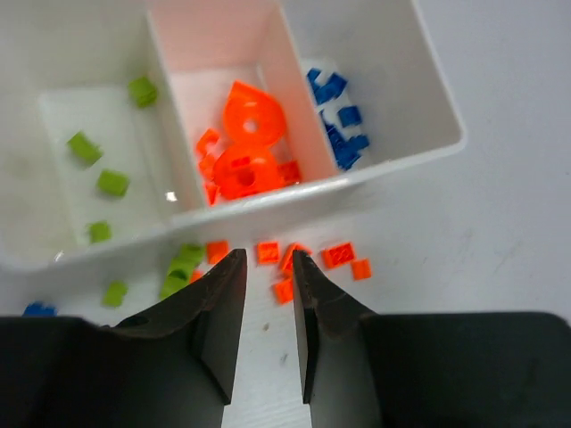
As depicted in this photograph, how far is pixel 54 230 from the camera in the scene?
21.1 cm

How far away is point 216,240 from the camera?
0.854 ft

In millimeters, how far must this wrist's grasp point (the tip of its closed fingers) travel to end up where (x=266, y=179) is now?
114

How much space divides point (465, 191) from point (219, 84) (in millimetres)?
257

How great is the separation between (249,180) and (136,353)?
0.689 feet

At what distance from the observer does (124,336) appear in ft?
0.136

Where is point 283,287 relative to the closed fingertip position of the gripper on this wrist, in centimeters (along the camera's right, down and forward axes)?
(0.3, 3.6, 11.5)

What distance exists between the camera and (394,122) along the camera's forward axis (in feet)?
0.915

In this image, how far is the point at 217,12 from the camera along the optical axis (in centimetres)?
22.3

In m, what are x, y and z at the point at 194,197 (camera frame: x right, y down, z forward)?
(-0.060, -0.014, 0.223)

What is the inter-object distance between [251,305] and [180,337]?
20.5 cm

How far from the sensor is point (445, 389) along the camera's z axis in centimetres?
3.0

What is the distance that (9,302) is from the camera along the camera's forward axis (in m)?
0.213

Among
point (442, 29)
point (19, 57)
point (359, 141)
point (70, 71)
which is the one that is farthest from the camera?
point (442, 29)

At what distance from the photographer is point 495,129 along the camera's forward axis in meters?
0.381

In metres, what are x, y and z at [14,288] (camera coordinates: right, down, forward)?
(-0.170, 0.043, 0.215)

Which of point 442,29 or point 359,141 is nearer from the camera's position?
point 359,141

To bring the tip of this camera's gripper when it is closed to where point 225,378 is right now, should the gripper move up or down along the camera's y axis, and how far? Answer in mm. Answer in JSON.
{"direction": "down", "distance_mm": 31}

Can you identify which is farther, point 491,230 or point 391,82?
point 491,230

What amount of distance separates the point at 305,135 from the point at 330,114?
7.4cm

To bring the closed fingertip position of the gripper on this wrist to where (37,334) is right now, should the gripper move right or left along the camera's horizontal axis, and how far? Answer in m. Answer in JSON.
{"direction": "left", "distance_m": 0.018}

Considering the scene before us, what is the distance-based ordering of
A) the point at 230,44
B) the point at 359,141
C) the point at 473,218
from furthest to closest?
1. the point at 473,218
2. the point at 359,141
3. the point at 230,44

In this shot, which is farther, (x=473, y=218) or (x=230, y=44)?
(x=473, y=218)

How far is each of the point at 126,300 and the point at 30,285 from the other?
0.187 ft

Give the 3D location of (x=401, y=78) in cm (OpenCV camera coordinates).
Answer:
(8.6, -10.7, 26.3)

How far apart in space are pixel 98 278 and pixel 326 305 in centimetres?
19.9

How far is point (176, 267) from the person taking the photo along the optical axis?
0.234 metres
